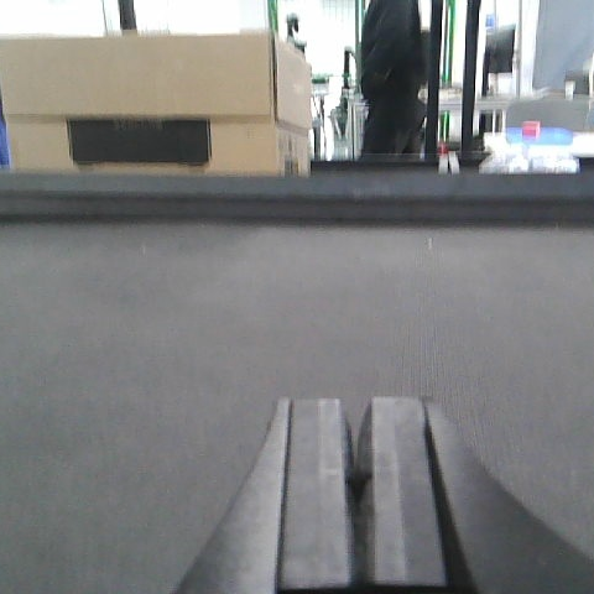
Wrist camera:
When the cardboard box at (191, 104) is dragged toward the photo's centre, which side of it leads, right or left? right
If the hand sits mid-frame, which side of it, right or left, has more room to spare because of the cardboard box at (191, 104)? right
